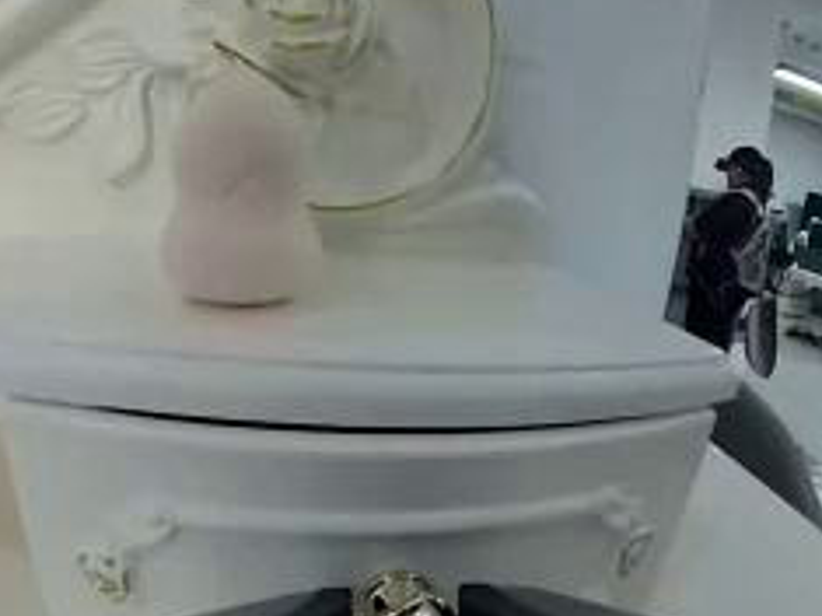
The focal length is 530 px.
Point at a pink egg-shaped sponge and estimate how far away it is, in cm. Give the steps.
Location: (236, 204)
Edge pixels: (176, 187), (302, 187)
Apparent size = 302 - 176 = 126 px
True size ≈ 3.0 cm
Depth = focal length · true size / apparent size = 530 · 3.0 / 126 = 12.6 cm
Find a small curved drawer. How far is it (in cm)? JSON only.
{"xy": [337, 498], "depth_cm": 10.4}
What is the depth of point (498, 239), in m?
0.235
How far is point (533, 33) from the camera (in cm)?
24.3
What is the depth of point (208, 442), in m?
0.102
